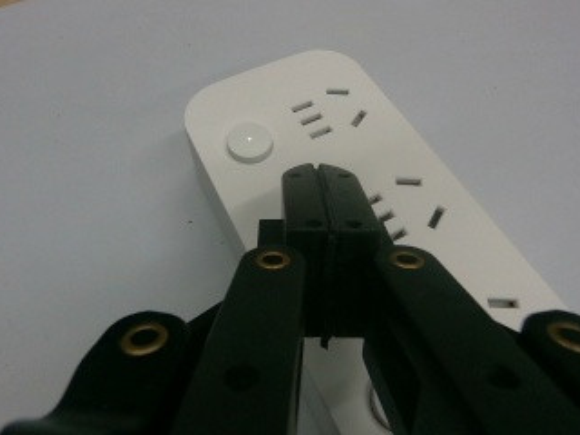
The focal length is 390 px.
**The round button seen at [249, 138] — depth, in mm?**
128 millimeters

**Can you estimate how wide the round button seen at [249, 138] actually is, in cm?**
1.5 centimeters

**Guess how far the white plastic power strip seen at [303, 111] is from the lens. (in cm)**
13.5 centimeters

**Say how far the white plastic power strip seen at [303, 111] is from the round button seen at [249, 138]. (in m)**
0.022 meters

